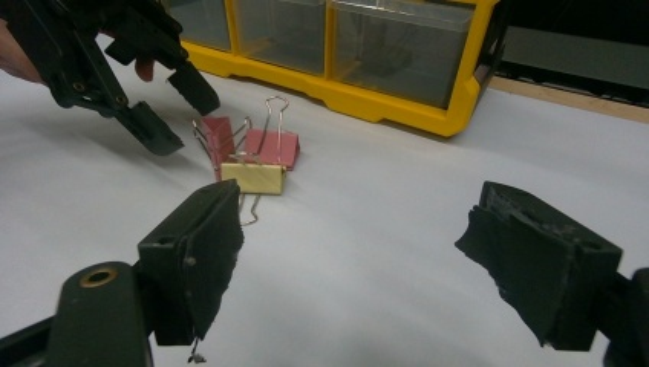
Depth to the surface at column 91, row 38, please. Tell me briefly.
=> The depth is 19.8cm.
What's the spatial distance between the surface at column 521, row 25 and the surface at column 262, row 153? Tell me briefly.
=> About 150.8cm.
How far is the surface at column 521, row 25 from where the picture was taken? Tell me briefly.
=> Somewhere near 133.9cm.
